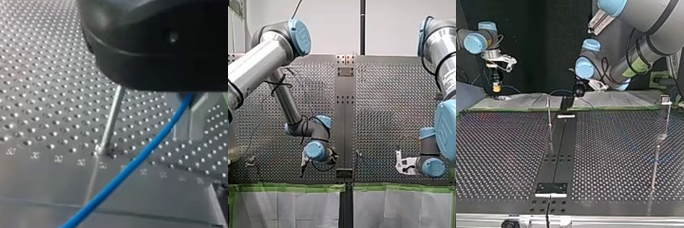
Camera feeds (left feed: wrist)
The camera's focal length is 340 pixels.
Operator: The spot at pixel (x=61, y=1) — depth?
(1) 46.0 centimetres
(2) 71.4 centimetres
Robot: (2)
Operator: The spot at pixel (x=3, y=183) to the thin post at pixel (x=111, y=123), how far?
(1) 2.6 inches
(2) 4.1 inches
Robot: (2)
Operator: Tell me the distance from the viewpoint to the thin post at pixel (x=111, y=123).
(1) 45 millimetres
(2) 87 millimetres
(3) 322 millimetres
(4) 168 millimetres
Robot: (3)
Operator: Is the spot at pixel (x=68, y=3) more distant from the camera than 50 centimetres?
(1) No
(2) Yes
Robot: (2)
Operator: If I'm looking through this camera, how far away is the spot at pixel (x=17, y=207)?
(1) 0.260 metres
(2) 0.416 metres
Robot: (1)
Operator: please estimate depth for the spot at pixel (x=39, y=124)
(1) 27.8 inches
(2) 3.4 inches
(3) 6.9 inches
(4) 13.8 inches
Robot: (4)
